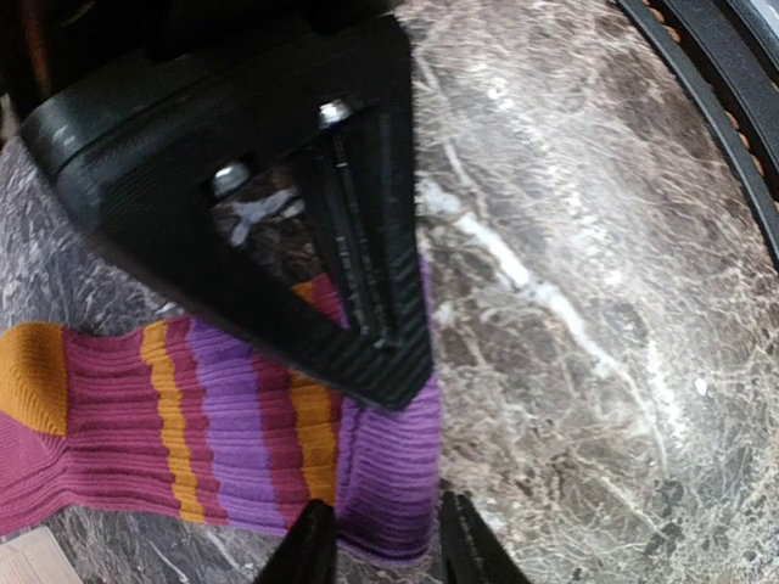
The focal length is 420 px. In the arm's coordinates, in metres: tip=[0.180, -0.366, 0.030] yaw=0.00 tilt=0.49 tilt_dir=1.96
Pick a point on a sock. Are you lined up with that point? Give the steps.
Sock: pixel (166, 419)
Going straight down, the gripper lands at: (389, 514)
Gap right in the picture ≈ -0.076 m
Gap up in the picture ≈ 0.015 m
Picture right, in the arm's axes = (cos(yaw), sin(yaw)) = (cos(0.00), sin(0.00)) = (1.000, 0.000)
Picture up, in the arm's axes = (-sin(yaw), cos(yaw)) = (0.000, 1.000)
Move = gap right * picture right + gap up * picture up = -0.076 * (1.000, 0.000) + 0.015 * (0.000, 1.000) = (-0.076, 0.015) m
New position = tip + move = (0.180, -0.366) + (-0.076, 0.015) = (0.104, -0.351) m
Distance to move = sqrt((-0.076)^2 + 0.015^2) = 0.077 m
Lined up (within 0.02 m)? 0.077 >= 0.02, so no
